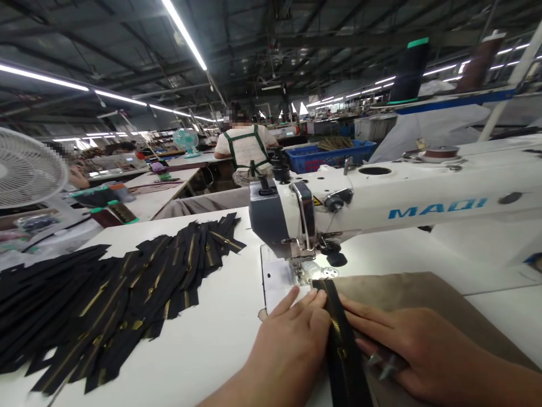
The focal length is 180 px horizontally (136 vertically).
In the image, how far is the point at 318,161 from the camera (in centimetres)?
145.1

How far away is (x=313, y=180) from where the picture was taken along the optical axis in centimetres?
18.6

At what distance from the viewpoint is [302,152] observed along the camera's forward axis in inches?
68.71

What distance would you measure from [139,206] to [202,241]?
2.442 ft

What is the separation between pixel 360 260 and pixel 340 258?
0.165 m

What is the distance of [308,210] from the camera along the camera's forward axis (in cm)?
14.1

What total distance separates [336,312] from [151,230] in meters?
0.537

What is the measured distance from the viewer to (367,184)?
17.0 centimetres

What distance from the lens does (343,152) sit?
1449 mm

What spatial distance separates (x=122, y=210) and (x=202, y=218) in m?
0.423

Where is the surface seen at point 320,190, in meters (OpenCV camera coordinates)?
(0.047, -0.017, 0.170)

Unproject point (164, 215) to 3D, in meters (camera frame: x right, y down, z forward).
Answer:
(-0.471, 0.068, 0.771)

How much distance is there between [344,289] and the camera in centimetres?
26.1

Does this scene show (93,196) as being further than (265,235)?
Yes

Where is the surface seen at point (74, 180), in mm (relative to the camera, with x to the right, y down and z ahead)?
(-1862, -293, 1645)

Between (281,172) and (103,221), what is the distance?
0.770m

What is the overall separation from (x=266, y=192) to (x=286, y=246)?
0.292 ft

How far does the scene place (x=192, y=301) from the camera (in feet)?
0.934

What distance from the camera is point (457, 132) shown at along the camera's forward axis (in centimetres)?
71.0
